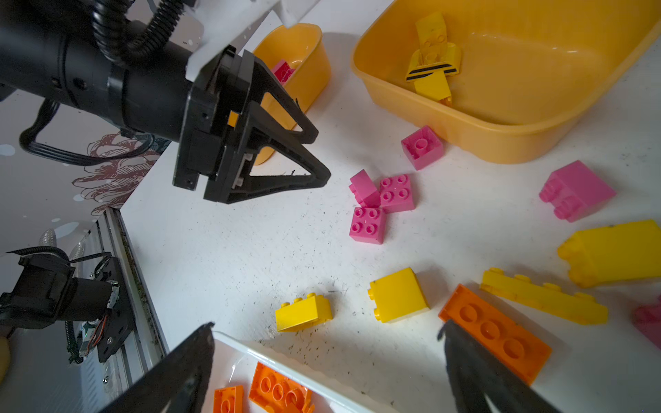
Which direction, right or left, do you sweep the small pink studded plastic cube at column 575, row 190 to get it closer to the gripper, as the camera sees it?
left
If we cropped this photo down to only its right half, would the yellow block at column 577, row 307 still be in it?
yes
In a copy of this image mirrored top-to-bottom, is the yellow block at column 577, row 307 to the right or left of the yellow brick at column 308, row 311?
right
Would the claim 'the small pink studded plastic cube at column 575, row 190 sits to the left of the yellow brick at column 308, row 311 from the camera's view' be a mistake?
yes
